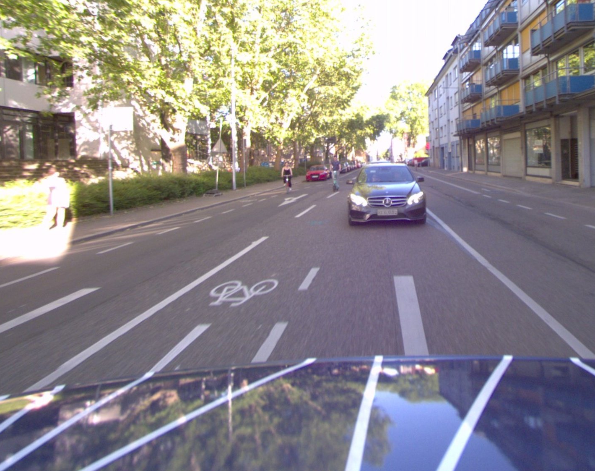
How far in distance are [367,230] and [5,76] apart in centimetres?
2656

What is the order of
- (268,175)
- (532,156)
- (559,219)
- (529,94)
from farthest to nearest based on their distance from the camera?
1. (268,175)
2. (532,156)
3. (529,94)
4. (559,219)

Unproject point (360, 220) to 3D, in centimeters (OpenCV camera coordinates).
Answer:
(145, -32, 845)

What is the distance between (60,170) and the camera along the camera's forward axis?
2286 cm

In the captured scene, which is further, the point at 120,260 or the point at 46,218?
the point at 46,218

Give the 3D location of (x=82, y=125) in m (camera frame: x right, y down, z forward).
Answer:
(-13.79, -7.55, 28.13)

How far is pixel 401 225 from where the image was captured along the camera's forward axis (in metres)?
9.35

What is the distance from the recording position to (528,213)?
10158 millimetres

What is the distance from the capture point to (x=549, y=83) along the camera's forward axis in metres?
15.3

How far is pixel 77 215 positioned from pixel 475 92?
1042 inches

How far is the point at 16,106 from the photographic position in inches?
1026

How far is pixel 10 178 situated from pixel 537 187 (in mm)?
23874

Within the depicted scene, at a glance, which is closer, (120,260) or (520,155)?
(120,260)

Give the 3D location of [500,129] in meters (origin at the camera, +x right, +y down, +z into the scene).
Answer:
(14.00, -7.08, 23.37)

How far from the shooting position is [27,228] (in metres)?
11.5

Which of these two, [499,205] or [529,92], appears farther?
[529,92]

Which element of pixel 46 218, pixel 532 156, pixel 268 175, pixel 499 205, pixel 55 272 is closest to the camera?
pixel 55 272

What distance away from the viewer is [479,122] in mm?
27064

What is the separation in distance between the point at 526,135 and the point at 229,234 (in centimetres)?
1829

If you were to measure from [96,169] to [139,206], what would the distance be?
11383 millimetres

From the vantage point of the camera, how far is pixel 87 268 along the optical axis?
317 inches

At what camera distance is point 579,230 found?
296 inches

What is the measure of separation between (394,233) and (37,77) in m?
28.5
